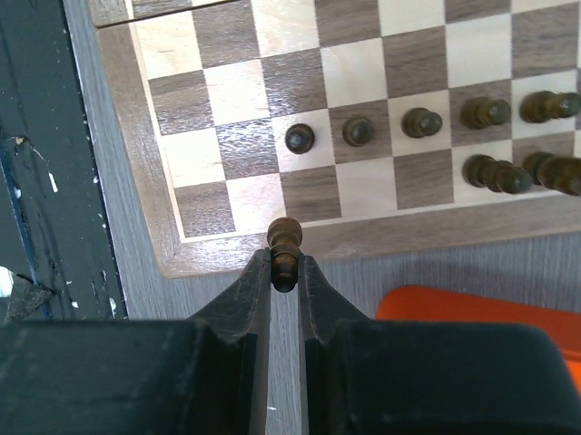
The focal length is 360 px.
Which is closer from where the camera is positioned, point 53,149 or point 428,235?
point 428,235

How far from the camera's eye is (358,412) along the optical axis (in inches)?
1.31

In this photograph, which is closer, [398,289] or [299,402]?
[398,289]

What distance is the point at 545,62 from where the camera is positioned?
17.1cm

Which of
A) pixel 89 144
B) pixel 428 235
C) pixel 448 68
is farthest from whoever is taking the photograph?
pixel 89 144

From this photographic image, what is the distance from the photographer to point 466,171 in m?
0.18

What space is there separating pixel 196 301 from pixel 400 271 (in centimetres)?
13.9

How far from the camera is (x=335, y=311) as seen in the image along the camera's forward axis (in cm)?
8.5

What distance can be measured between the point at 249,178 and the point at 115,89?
0.282 ft

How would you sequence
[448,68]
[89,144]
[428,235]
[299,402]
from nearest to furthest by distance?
[448,68], [428,235], [89,144], [299,402]

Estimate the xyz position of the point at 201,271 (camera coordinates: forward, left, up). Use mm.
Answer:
(213, 54, -33)

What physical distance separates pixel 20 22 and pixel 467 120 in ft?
0.85

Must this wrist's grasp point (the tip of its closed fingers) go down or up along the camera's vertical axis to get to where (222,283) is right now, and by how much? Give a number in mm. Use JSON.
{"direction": "down", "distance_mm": 27}

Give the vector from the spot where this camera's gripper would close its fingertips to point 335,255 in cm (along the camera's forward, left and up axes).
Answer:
(5.5, -2.8, -0.4)

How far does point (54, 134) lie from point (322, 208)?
6.93 inches

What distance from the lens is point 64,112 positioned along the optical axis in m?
0.22

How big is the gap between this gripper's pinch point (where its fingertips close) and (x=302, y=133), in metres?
0.06

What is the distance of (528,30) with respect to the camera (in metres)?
0.17

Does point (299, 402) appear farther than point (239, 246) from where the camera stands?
Yes

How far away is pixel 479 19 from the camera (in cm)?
16.8

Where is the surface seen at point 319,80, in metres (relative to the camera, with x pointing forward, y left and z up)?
(0.181, -0.014, 0.070)

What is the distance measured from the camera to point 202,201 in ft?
0.66

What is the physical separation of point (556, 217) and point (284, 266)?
155 mm

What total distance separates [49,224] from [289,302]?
17.1 centimetres

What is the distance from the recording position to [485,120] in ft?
0.52

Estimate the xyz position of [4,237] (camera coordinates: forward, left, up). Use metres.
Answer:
(0.241, 0.197, -0.014)

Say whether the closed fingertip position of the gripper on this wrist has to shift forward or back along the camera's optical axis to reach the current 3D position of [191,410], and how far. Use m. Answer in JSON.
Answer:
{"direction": "back", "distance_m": 0.110}
